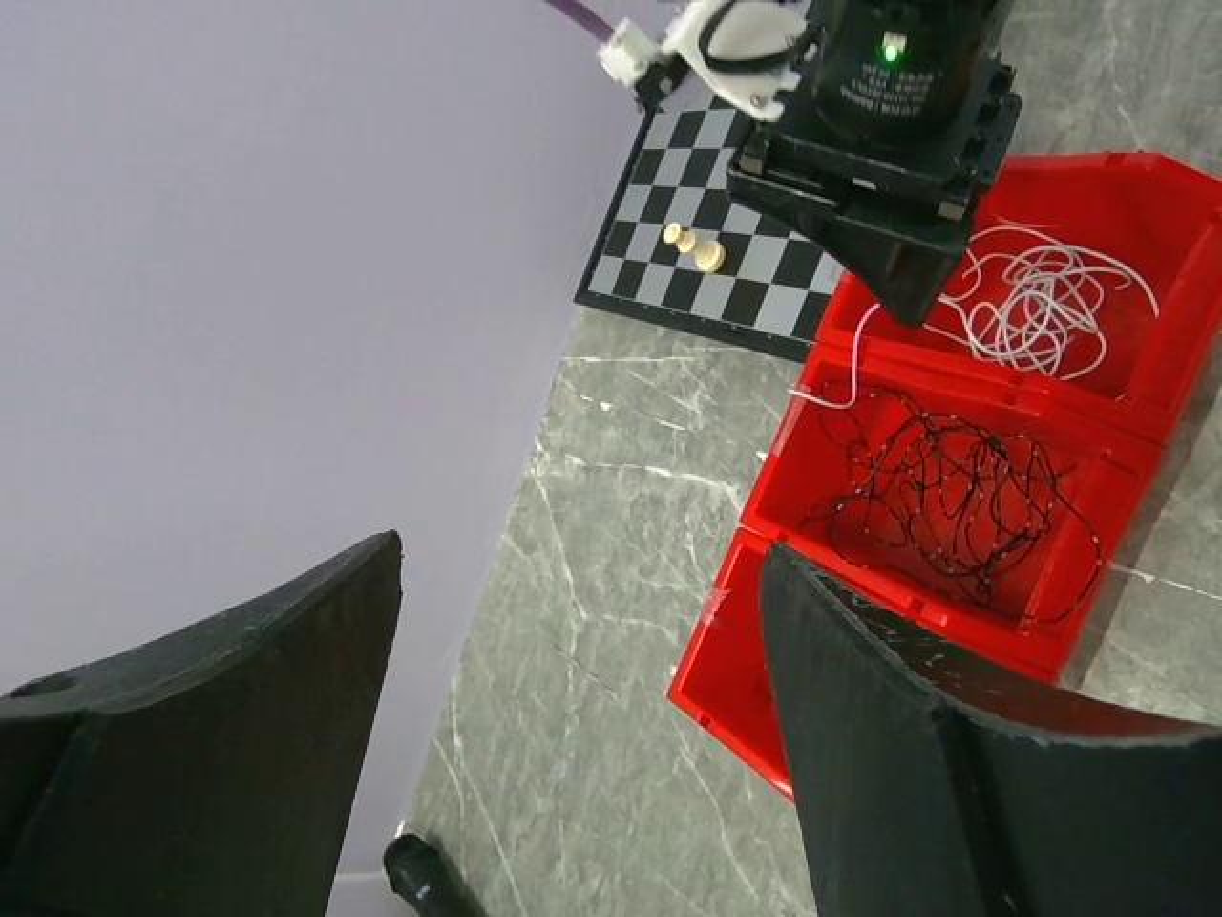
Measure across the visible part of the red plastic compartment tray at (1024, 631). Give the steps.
Actual size ≈ 18.0 cm
Edge pixels: (785, 417), (1104, 567)
Size in pixels = √((1104 − 785)² + (567 − 417)²) = 353 px
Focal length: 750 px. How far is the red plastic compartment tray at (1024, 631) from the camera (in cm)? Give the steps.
Distance from the camera = focal length × actual size / size in pixels = 750 × 18.0 / 353 = 38.2 cm
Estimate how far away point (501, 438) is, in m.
0.750
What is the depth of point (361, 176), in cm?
60.7
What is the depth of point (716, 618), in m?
0.463
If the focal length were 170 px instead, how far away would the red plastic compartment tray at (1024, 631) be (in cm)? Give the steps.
Distance from the camera = focal length × actual size / size in pixels = 170 × 18.0 / 353 = 8.7 cm
